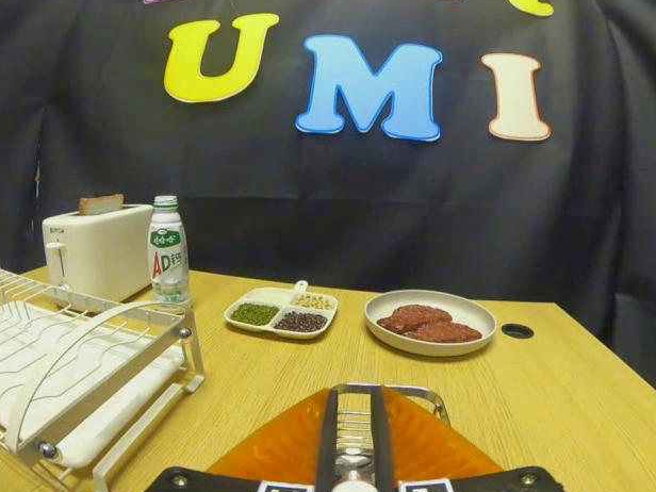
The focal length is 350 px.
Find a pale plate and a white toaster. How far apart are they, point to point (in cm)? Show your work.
Pale plate: at (470, 314), depth ≈ 52.3 cm
White toaster: at (96, 243), depth ≈ 39.3 cm
Offset across the image ≈ 56.1 cm
Depth offset = 52.3 - 39.3 = 13.0 cm
Total distance = √(offset across the image² + depth offset²) = √(56.1² + 13.0²) = 57.6 cm
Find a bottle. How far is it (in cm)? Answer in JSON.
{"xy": [166, 250], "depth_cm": 44.3}
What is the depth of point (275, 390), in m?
0.323
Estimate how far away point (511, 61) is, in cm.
68.8
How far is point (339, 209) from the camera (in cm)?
77.4
